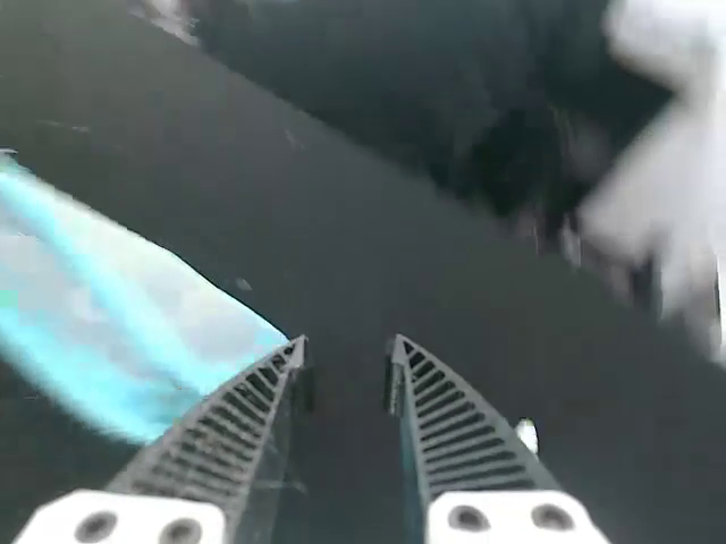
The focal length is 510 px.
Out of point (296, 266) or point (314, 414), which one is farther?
point (296, 266)

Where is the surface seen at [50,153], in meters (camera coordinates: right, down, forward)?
(-0.240, -0.088, 0.406)

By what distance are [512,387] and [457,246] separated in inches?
5.30

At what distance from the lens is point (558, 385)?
0.377 meters

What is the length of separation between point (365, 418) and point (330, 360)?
0.045 meters

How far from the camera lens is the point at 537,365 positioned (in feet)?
1.265

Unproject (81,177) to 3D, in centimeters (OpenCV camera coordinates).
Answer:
(-21.1, -6.8, 39.7)

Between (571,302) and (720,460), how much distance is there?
0.152 meters

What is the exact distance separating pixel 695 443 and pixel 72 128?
543 millimetres

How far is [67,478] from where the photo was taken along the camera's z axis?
0.850 ft

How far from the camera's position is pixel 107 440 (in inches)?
10.82

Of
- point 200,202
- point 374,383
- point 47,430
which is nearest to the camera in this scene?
point 47,430

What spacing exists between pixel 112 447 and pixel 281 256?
0.174 metres

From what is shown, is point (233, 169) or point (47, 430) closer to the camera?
point (47, 430)

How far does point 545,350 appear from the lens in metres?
0.397

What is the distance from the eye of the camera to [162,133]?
0.456 m

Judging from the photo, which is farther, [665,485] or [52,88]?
[52,88]

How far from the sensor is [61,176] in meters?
0.393

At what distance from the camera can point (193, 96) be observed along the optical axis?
0.503m

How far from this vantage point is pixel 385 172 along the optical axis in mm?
495

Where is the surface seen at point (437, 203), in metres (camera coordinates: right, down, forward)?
(0.076, -0.059, 0.483)

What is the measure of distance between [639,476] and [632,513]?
0.029 m

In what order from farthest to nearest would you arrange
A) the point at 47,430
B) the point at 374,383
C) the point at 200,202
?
the point at 200,202 → the point at 374,383 → the point at 47,430
